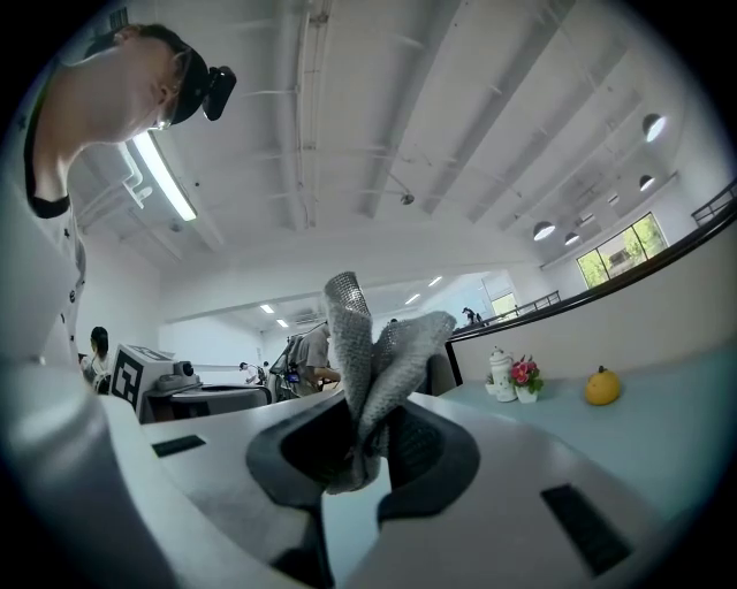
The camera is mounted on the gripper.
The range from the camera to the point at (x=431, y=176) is 266.5 centimetres.
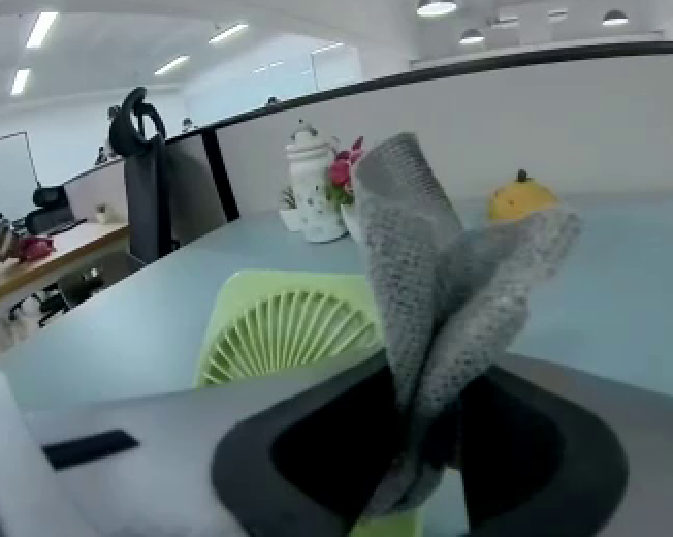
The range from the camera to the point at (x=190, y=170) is 89.7 centimetres.
